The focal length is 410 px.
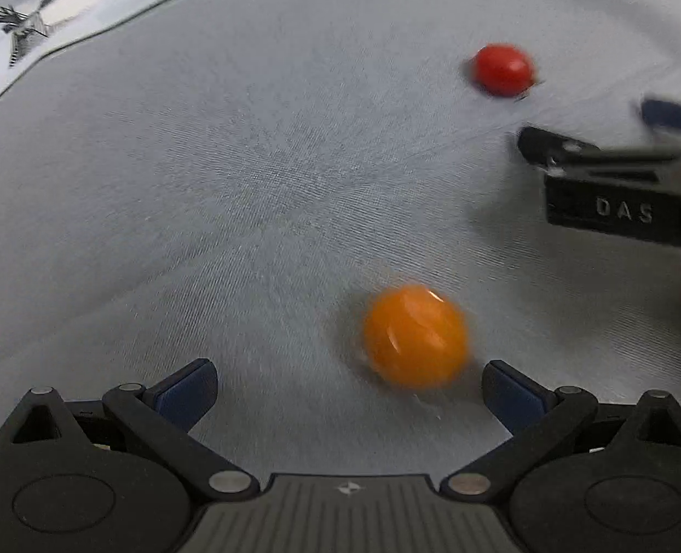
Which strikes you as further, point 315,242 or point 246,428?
point 315,242

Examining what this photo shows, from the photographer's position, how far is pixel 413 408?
14.6 cm

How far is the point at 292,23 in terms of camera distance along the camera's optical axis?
20.7 centimetres

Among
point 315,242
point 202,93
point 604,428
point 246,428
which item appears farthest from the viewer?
point 202,93

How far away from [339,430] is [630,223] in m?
0.125

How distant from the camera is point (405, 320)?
0.425ft

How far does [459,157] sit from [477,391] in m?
0.105

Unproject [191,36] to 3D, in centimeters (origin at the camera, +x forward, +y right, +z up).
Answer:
(21.0, -9.4, 14.9)

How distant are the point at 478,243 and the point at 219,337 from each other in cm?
11.3

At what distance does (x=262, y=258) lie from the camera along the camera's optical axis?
0.167 metres

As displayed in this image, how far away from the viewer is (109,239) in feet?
0.568

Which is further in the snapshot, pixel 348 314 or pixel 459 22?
pixel 459 22

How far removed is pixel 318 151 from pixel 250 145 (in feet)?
0.108

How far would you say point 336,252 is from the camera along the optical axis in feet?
0.546

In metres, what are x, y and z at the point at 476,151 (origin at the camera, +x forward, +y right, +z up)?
(0.179, 0.064, 0.059)

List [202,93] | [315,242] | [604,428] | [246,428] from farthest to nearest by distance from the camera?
[202,93], [315,242], [246,428], [604,428]

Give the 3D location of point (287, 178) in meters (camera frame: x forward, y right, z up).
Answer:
(0.178, -0.024, 0.044)

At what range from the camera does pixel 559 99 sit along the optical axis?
18.7 cm

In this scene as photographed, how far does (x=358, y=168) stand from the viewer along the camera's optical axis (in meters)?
0.178

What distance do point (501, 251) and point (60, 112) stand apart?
26.9cm

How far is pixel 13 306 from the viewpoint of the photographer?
0.543 feet

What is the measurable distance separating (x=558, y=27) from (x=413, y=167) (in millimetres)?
163

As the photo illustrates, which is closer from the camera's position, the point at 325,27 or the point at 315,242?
the point at 315,242
